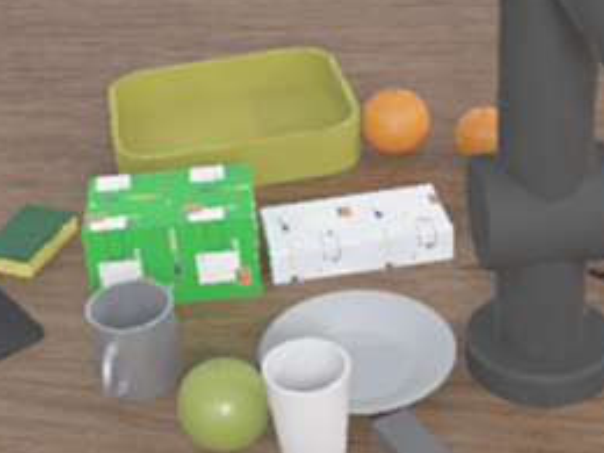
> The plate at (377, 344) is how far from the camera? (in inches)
approx. 45.7 in
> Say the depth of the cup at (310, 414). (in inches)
approx. 38.2 in
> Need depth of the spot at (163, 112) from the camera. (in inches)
approx. 62.8 in
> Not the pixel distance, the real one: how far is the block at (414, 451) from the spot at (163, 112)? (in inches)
approx. 28.1 in
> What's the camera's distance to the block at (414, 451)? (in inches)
approx. 40.1 in
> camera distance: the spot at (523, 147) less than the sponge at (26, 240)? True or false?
true
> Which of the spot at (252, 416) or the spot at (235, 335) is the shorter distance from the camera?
the spot at (252, 416)
